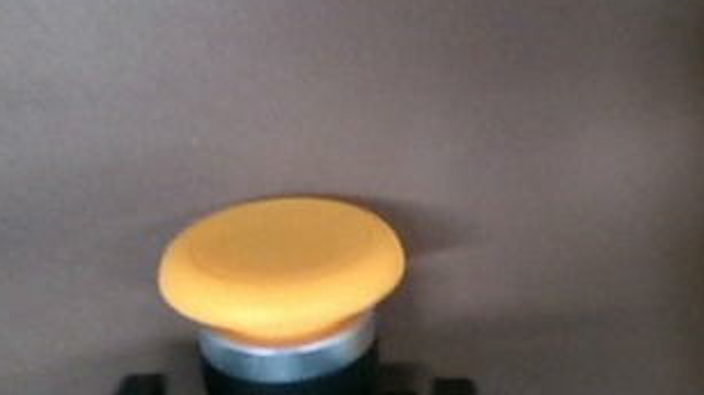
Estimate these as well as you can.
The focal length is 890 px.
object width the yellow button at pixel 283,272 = 3.9 centimetres
